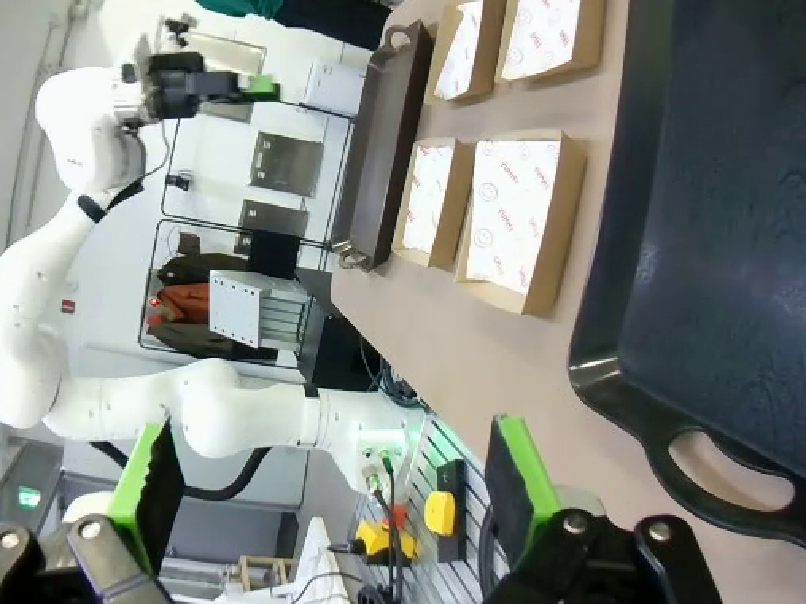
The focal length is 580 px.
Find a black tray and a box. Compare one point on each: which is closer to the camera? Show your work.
Black tray: at (701, 332), depth ≈ 26.9 cm
Box: at (514, 248), depth ≈ 47.1 cm
Compare the depths: 26.9 < 47.1
Closer: black tray
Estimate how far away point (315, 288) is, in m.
2.175
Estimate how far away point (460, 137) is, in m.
0.653
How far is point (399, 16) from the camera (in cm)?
100.8
